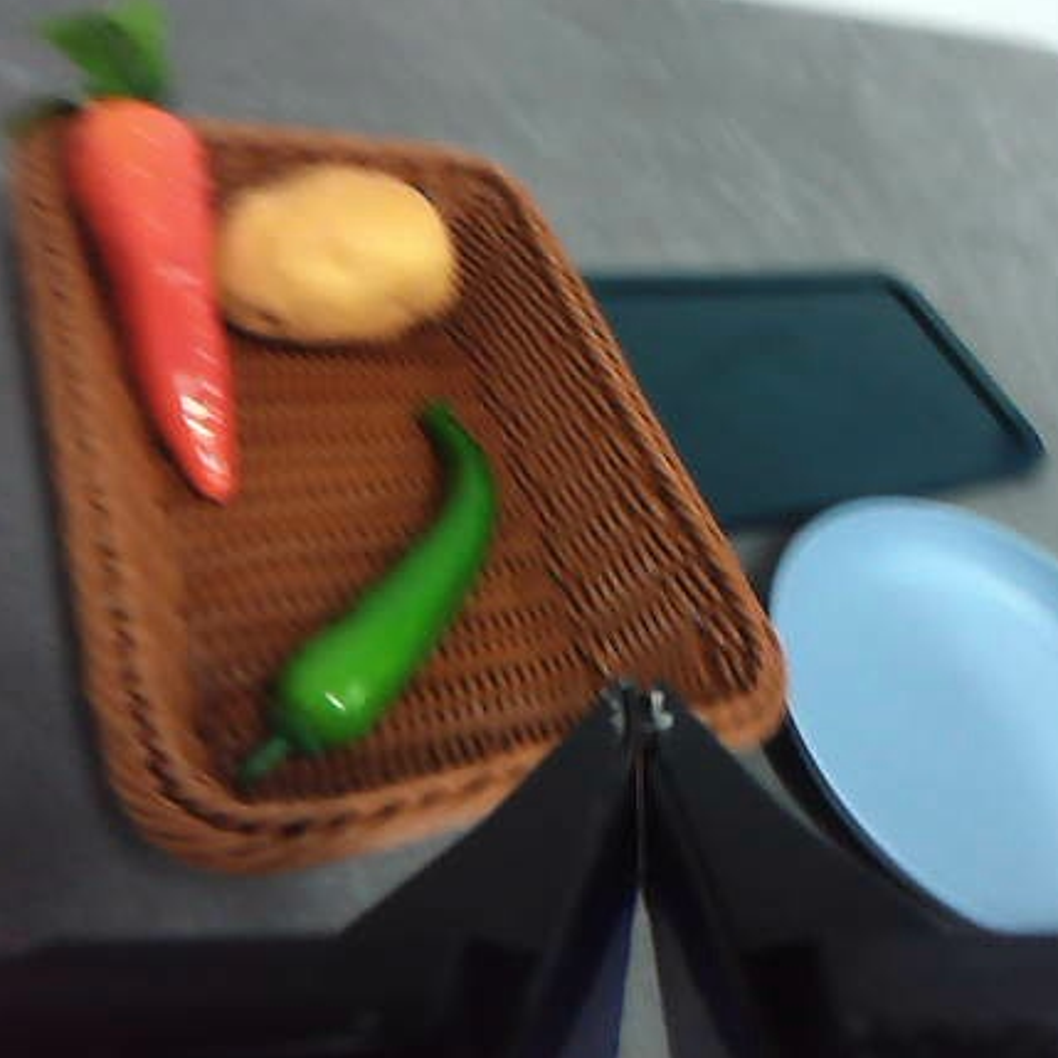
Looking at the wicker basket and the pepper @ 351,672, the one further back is the wicker basket.
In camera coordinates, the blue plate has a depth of 18.0 in.
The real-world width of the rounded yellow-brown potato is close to 3.3 in.
